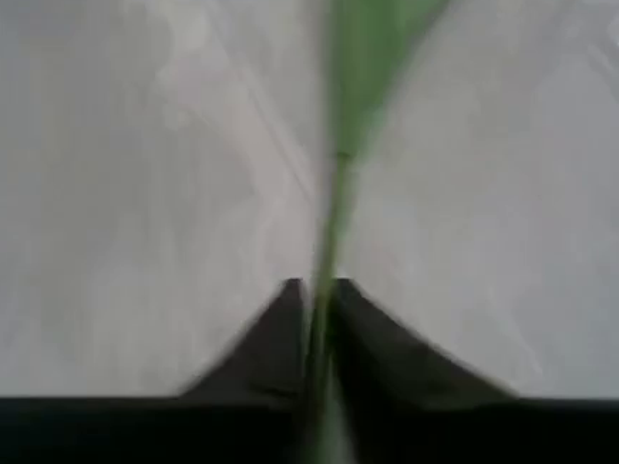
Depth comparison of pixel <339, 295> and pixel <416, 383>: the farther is pixel <339, 295>.
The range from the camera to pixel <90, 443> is 34 mm.
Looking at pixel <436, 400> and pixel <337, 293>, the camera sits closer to pixel <436, 400>.
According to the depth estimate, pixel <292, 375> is 64 mm from the camera.
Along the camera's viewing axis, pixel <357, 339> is 77 mm out.
